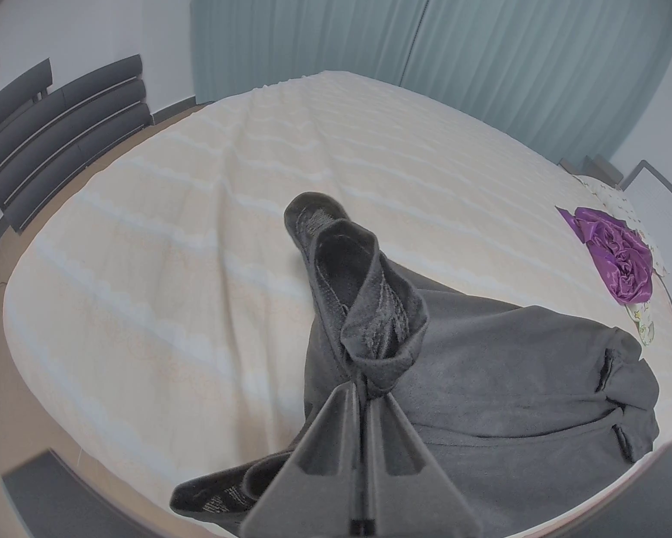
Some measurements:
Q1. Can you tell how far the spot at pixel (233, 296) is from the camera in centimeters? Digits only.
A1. 15.6

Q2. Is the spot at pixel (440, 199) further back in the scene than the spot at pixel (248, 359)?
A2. Yes.

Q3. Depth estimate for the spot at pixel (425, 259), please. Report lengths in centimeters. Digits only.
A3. 21.1

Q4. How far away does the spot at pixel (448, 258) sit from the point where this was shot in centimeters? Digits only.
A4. 21.8

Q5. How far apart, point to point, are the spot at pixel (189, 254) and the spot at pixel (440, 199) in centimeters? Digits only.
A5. 30.2

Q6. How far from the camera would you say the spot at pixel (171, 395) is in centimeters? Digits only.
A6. 11.0

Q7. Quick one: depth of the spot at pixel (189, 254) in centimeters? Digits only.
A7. 17.1

